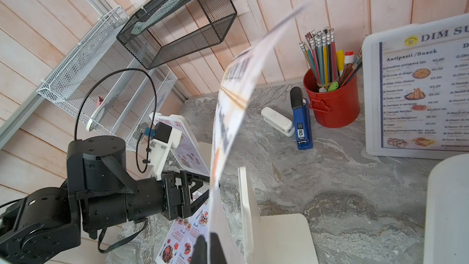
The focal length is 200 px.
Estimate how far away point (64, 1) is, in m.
0.649
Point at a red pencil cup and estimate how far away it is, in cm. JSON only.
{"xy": [331, 103], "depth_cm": 41.3}
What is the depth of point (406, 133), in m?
0.337
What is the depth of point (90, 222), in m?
0.263
